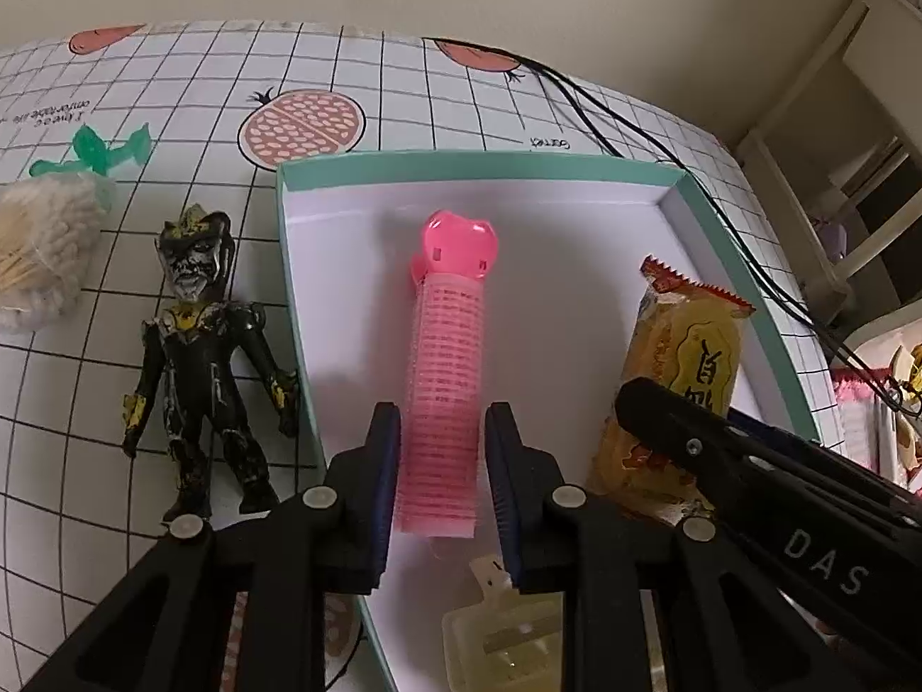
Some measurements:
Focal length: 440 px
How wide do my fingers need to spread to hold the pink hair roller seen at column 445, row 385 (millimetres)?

23 millimetres

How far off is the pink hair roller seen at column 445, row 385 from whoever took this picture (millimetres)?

128 millimetres

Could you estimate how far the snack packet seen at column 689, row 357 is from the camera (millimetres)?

133 millimetres

